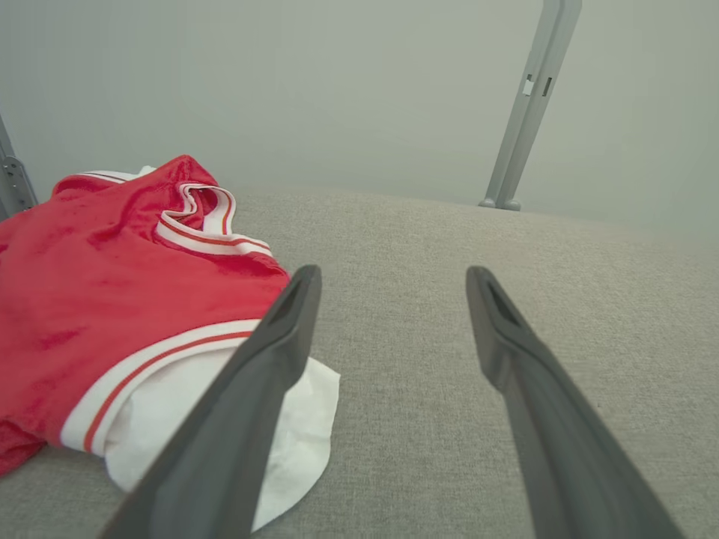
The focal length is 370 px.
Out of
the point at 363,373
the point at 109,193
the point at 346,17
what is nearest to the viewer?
the point at 363,373

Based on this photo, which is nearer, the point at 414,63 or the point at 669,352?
the point at 669,352

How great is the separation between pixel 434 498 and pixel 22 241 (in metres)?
0.28

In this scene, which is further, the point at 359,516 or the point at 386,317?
the point at 386,317

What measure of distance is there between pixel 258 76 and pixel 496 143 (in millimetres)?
437

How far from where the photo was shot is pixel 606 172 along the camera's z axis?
26.19 inches

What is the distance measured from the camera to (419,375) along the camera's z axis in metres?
0.22

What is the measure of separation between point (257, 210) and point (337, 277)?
13.0 cm

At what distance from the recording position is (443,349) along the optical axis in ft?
0.78

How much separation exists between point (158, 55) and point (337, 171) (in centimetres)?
33.9

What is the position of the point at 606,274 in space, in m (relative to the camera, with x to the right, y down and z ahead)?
(0.234, 0.005, 0.331)

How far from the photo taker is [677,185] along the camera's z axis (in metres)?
0.68

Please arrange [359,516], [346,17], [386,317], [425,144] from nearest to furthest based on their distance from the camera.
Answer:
[359,516] → [386,317] → [346,17] → [425,144]

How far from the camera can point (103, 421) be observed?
0.15 m

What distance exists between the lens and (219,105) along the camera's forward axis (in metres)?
0.63

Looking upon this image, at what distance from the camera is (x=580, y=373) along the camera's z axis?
0.762ft

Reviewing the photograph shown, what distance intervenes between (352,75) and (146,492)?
65.8cm

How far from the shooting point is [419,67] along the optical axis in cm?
59.6

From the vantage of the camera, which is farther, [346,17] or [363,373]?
[346,17]

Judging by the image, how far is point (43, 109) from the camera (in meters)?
0.61

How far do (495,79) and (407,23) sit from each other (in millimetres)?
174

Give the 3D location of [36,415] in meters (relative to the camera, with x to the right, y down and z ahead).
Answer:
(-0.132, 0.060, 0.152)

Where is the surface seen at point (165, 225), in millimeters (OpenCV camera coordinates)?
(-143, -33, 277)
